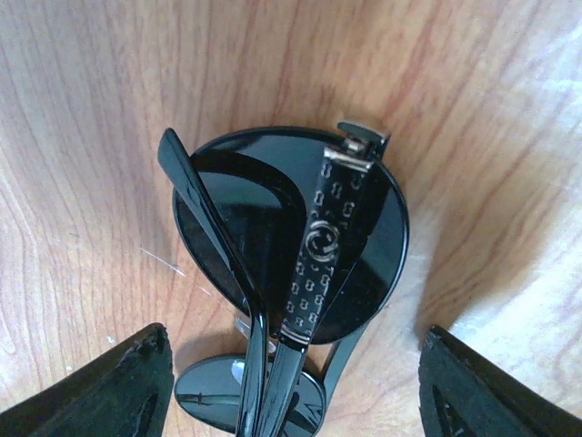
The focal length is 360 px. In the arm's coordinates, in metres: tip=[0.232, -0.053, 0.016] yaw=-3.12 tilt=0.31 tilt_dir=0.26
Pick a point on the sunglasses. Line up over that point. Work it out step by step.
Sunglasses: pixel (291, 247)
Going straight down, the gripper lands at: (296, 338)
Gap right in the image ≈ -0.001 m
Gap up in the image ≈ 0.029 m
Image right, in the arm's axes = (cos(yaw), sin(yaw)) = (cos(-3.12), sin(-3.12)) = (-1.000, -0.022)
Image up, in the arm's axes = (-sin(yaw), cos(yaw)) = (0.022, -1.000)
Move = gap right · image right + gap up · image up = -0.001 · (-1.000, -0.022) + 0.029 · (0.022, -1.000) = (0.002, -0.029) m
Goal = tip + move = (0.232, -0.053) + (0.002, -0.029) = (0.234, -0.082) m
Distance to move = √(0.002² + (-0.029)²) = 0.029 m
Lined up before moving (within 0.02 m)? 0.029 ≥ 0.02, so no
